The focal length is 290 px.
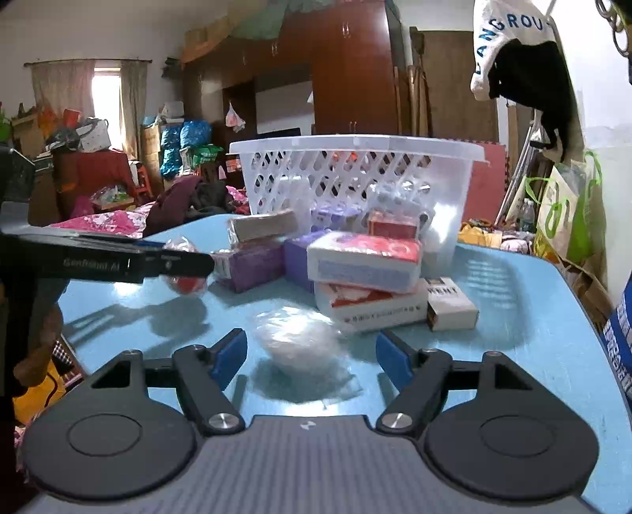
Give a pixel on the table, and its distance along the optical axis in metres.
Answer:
[533, 336], 0.169 metres

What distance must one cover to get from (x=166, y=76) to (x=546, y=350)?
4514mm

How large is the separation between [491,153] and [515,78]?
1.608 metres

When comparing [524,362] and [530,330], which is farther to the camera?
[530,330]

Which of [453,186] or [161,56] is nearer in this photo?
[453,186]

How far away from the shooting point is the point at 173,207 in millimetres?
1231

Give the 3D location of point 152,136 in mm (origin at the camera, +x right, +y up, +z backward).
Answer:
(-2005, 1608, -3039)

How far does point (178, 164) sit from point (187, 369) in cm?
353.4

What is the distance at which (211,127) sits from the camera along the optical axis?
309.1cm

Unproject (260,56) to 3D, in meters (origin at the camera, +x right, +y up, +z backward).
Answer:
(-0.550, 2.161, -2.460)

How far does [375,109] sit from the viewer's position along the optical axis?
218.0cm

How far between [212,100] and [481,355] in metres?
3.669

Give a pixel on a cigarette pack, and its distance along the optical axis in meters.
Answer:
(450, 304), 0.188 meters

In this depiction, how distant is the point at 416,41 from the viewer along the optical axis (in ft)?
7.016

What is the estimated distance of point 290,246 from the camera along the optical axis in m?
0.254

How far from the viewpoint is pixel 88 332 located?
0.601 feet

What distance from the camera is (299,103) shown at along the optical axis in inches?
114.77

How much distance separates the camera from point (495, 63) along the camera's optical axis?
79.0 cm

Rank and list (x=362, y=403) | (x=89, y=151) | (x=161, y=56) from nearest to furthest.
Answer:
1. (x=362, y=403)
2. (x=89, y=151)
3. (x=161, y=56)
